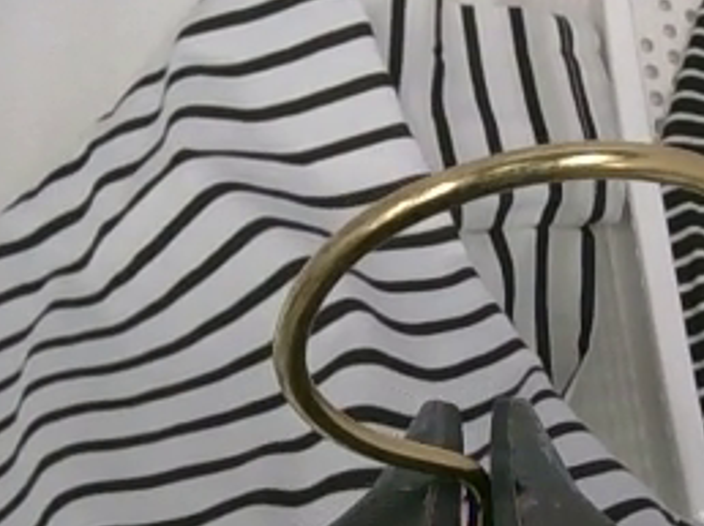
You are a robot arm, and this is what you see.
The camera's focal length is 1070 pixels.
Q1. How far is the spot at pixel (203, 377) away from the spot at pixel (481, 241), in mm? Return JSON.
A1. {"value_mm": 112}

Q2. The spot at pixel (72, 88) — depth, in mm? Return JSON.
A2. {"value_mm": 423}

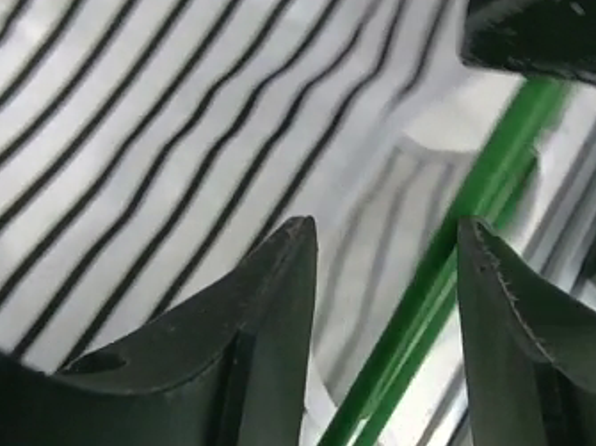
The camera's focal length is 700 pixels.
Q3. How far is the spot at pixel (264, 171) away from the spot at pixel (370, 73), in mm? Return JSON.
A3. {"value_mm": 76}

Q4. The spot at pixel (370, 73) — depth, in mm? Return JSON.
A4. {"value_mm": 354}

